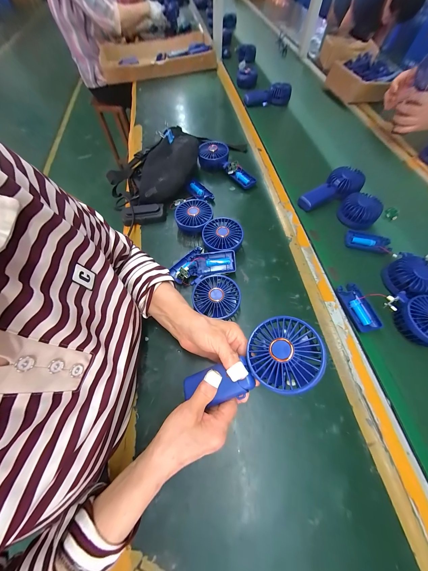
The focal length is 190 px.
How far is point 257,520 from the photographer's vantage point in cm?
25.1

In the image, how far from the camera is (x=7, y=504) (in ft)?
0.468

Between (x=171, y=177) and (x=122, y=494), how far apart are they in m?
0.563

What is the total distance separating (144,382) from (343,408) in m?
0.320

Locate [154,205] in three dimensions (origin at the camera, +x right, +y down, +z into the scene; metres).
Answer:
(-0.150, -0.199, 0.480)

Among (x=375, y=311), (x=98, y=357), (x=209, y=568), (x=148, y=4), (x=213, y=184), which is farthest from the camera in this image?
(x=148, y=4)

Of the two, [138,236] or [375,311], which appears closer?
[375,311]

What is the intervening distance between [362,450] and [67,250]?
46.1cm

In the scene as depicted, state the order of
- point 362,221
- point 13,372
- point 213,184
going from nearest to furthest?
point 13,372 < point 362,221 < point 213,184

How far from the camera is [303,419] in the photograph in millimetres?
296

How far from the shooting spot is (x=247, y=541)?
0.242m

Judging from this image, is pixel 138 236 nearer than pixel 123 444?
No

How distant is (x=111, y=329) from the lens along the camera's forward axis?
0.780ft

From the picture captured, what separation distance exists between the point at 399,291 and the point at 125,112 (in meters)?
1.986

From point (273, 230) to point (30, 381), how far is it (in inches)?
18.61

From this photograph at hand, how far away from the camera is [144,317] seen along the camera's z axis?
0.319m

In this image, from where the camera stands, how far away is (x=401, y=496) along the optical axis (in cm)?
25.2

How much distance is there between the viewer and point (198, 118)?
90.0cm

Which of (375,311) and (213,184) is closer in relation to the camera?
(375,311)

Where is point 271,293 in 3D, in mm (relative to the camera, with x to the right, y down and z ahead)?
(116, 16, 389)

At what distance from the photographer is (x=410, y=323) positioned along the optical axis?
0.331m

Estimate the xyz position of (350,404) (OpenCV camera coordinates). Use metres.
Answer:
(0.213, 0.186, 0.299)

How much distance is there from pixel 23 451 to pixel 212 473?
23.3 cm
